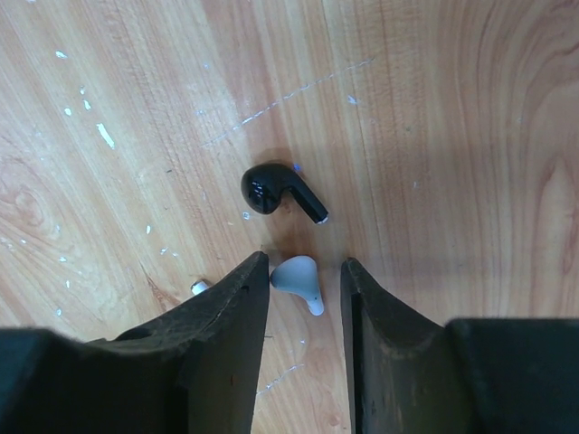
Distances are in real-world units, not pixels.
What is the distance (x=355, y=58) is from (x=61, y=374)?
10.3 centimetres

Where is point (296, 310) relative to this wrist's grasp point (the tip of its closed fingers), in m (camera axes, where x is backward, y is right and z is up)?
(-0.018, -0.002, -0.023)

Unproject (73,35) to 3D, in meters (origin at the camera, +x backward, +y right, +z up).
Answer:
(-0.119, -0.064, 0.054)

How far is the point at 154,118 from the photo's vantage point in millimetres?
130

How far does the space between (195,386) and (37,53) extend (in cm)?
11.7

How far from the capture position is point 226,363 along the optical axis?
8.2 cm

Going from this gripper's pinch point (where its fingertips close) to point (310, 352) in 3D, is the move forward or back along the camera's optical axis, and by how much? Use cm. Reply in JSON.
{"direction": "forward", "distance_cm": 3.1}

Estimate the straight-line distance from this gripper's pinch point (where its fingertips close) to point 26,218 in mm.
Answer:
111

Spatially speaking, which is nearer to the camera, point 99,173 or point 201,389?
point 201,389

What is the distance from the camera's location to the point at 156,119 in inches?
5.11

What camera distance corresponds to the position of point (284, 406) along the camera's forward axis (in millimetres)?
207

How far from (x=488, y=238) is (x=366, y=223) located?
44 mm

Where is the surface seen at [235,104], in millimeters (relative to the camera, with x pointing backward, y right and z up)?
(-123, -17, 35)

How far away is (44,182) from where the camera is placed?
0.493 ft

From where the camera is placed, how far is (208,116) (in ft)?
0.415

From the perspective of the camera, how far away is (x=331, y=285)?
0.515 feet

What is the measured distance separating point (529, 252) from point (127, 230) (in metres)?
0.153

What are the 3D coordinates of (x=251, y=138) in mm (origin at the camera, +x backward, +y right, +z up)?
(-128, -12, 26)

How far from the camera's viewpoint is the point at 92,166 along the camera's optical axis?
143 millimetres

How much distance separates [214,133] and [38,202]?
0.261 feet

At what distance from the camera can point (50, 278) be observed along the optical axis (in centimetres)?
17.8

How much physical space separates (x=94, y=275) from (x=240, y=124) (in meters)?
0.099

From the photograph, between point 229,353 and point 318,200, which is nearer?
point 229,353

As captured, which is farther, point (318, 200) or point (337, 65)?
point (318, 200)

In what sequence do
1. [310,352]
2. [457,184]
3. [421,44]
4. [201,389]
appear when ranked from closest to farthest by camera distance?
[201,389] < [421,44] < [457,184] < [310,352]

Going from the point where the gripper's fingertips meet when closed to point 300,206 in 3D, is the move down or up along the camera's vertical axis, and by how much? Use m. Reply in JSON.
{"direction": "up", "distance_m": 0.021}

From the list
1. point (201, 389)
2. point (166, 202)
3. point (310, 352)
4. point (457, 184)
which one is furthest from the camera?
point (310, 352)
